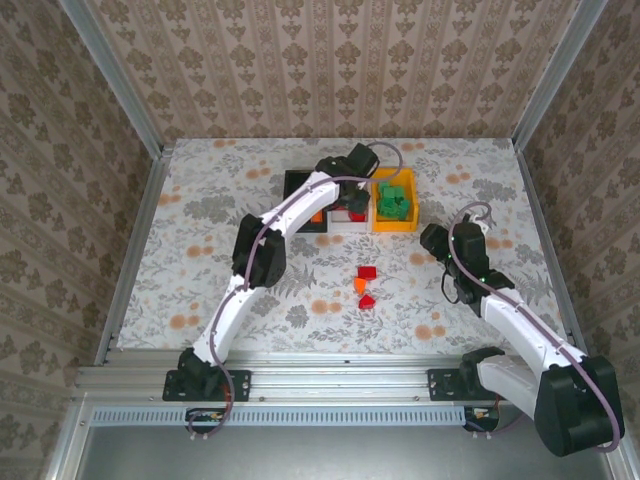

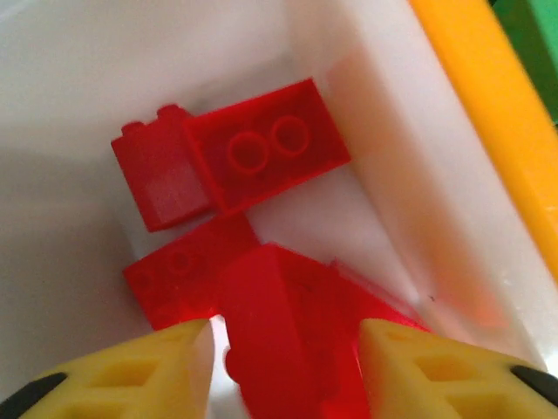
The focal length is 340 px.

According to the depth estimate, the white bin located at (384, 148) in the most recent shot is 8.6 cm from the camera.
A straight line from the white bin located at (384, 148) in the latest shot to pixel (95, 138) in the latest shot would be 10.0 cm long.
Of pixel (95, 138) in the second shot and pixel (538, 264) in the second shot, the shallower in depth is pixel (538, 264) in the second shot.
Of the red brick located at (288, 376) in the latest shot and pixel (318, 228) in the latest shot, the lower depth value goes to the red brick located at (288, 376) in the latest shot.
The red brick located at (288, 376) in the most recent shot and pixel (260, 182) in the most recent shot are 6.5 cm apart.
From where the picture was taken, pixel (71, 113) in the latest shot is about 10.1 cm away.
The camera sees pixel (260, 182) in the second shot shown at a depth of 12.1 cm.
